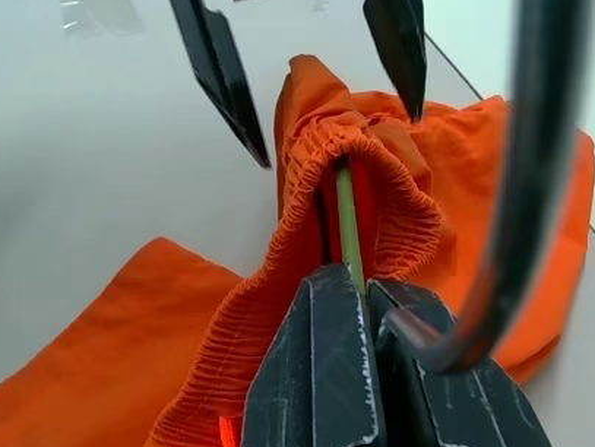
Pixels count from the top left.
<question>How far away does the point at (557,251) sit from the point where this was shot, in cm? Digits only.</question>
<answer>30.4</answer>
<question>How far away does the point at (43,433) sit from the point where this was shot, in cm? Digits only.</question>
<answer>24.1</answer>
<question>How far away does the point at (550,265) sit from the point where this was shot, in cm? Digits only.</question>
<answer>29.7</answer>
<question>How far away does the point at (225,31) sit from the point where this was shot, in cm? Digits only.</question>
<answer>21.0</answer>
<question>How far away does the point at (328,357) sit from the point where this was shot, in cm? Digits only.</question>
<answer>6.7</answer>
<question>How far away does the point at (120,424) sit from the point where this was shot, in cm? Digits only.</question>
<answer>24.1</answer>
